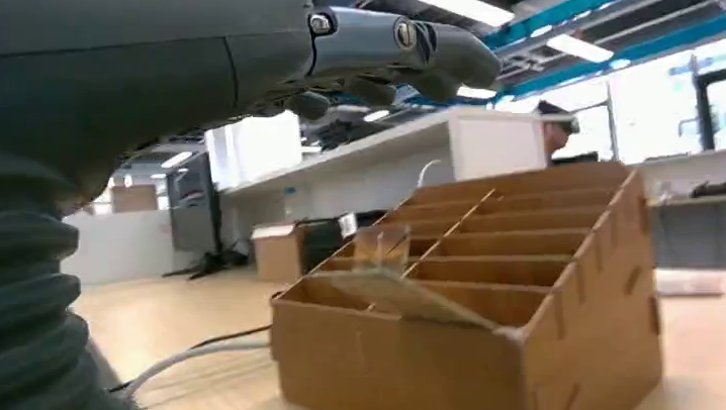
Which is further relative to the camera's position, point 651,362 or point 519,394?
point 651,362

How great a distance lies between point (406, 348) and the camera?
0.696 feet

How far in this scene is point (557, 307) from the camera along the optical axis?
0.600 ft

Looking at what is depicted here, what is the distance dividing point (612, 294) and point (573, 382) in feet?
0.19

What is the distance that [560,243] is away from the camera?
0.24 metres

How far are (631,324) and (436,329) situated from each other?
0.13 m

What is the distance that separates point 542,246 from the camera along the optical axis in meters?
0.25

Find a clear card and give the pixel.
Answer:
(400, 297)

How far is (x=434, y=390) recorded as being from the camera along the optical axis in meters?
0.20

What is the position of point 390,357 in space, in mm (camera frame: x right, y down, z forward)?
(14, 78, 222)

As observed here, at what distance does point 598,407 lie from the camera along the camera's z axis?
20.8 centimetres

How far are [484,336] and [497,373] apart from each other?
0.01 meters

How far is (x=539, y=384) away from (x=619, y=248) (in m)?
0.11

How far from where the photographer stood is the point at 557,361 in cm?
18.3

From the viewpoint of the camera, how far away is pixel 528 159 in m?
0.70

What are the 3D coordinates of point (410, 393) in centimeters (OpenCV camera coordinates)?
(2.3, 9.3, 21.4)

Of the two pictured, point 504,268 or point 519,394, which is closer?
point 519,394
